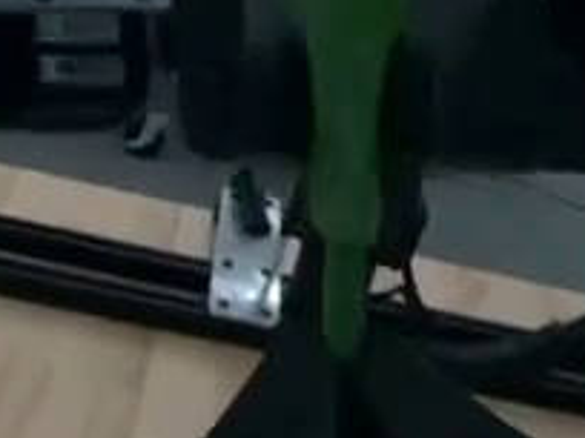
Tell me the distance between the camera and the surface at 534,299. Answer in a sentence. -> The camera is separated from the surface at 534,299 by 820 mm.
Between the surface at 523,413 and the surface at 190,107, how far is it? Answer in a sentence. -> Taking depth into account, the surface at 190,107 and the surface at 523,413 are 567 mm apart.
What's the camera depth reading for the surface at 1,347? Answer in a sentence. -> The surface at 1,347 is at a depth of 587 mm.
